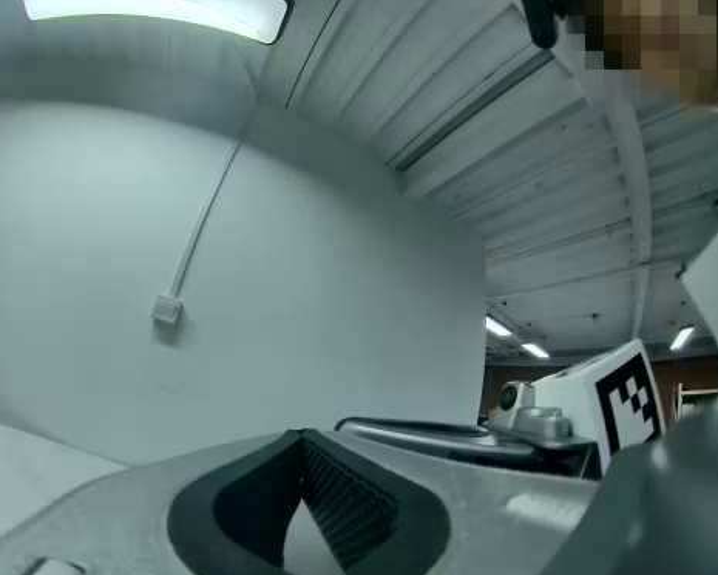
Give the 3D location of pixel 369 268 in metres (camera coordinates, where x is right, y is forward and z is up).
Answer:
(0.057, 1.229, 0.101)

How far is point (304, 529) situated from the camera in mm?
664

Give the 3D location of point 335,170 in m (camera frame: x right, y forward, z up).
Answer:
(-0.111, 1.271, 0.662)

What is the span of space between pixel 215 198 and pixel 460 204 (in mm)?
1755

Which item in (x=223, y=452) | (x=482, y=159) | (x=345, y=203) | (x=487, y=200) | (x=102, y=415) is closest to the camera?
(x=223, y=452)

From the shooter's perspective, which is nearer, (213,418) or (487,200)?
(213,418)

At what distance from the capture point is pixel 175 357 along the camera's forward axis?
61.8cm

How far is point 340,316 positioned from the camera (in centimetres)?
105.7

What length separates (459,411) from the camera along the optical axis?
1.450 m

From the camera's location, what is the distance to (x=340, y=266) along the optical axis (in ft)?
3.678

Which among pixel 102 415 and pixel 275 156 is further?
pixel 275 156

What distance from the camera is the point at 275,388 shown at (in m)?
0.804

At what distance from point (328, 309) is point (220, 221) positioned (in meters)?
0.596

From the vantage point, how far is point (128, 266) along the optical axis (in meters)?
0.583

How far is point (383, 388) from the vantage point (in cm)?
111.0

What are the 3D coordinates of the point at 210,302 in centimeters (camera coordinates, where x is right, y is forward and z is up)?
(-53.8, 74.0, -4.4)

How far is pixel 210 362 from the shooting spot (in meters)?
0.689

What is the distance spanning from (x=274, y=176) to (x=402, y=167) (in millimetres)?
970

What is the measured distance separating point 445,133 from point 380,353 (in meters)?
1.364

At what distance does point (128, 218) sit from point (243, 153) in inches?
23.61

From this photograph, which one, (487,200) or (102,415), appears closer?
(102,415)

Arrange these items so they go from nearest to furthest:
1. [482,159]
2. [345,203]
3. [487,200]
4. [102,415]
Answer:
[102,415] < [345,203] < [482,159] < [487,200]

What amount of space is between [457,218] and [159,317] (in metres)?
2.130
